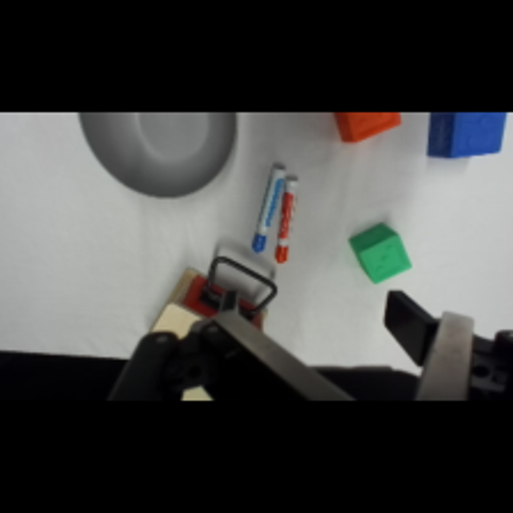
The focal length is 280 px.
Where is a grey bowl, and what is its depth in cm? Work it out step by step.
Pixel: (154, 154)
Edges: (97, 154), (227, 154)
Apparent size = 227 - 97 = 130 px
True size: about 15.6 cm
Distance from the camera = focal length * true size / apparent size = 280 * 15.6 / 130 = 33.6 cm
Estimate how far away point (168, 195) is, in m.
0.340
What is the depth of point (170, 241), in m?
0.415
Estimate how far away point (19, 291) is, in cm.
45.1
